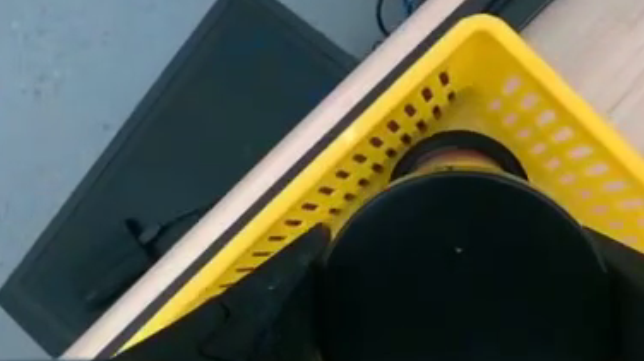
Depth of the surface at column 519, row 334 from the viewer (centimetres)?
7.7 cm

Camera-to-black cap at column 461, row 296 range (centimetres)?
7.8 cm

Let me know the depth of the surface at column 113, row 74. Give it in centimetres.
111.8 cm

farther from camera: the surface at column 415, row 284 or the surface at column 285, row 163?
the surface at column 285, row 163

